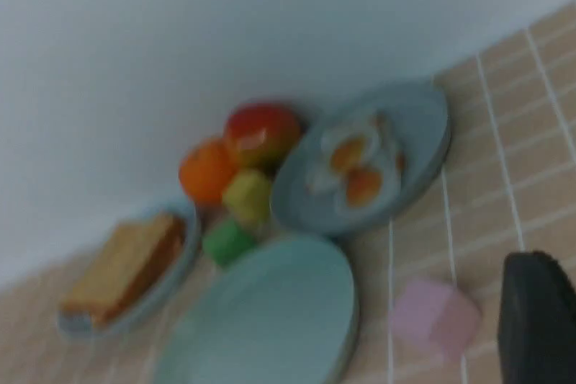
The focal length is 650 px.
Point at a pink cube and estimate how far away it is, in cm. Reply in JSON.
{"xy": [433, 316], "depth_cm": 36.1}
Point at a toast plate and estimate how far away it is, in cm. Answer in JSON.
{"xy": [75, 325], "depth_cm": 67.0}
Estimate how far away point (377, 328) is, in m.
0.428
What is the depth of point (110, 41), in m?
0.635
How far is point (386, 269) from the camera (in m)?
0.463
